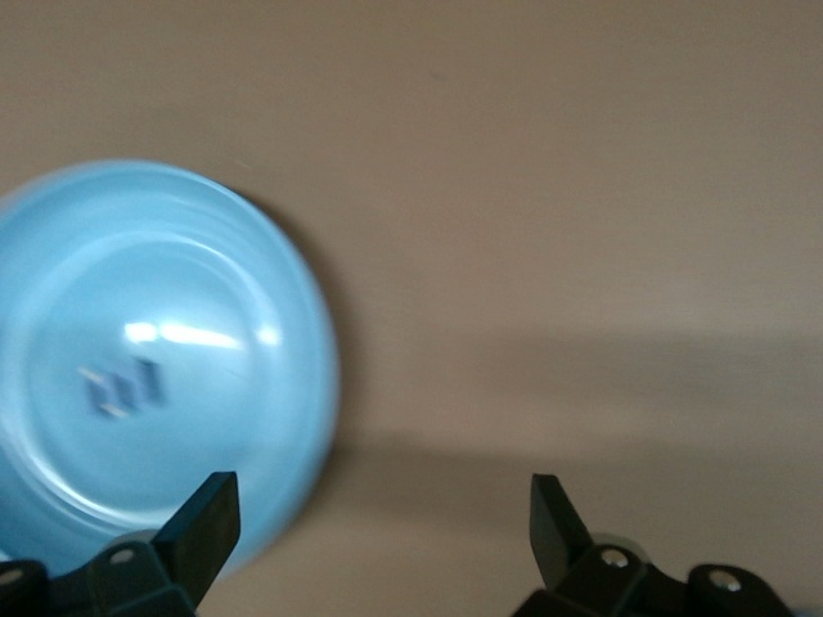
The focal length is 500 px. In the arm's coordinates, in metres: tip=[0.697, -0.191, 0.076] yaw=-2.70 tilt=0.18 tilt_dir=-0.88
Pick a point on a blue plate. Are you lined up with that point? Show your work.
Blue plate: at (170, 359)
Spot straight below the gripper: (403, 454)
Error right in the image ≈ -0.115 m
Error up in the image ≈ 0.050 m
Image right, in the arm's axes = (cos(yaw), sin(yaw)) = (cos(-2.70), sin(-2.70)) = (-0.904, -0.427)
Image up, in the arm's axes = (-sin(yaw), cos(yaw)) = (0.427, -0.904)
Move = error right * image right + error up * image up = -0.115 * (-0.904, -0.427) + 0.050 * (0.427, -0.904) = (0.125, 0.004) m
Goal = tip + move = (0.697, -0.191) + (0.125, 0.004) = (0.822, -0.187) m
Length of the move = sqrt(0.125^2 + 0.004^2) = 0.125 m
Lined up (within 0.02 m)? 0.125 >= 0.02, so no
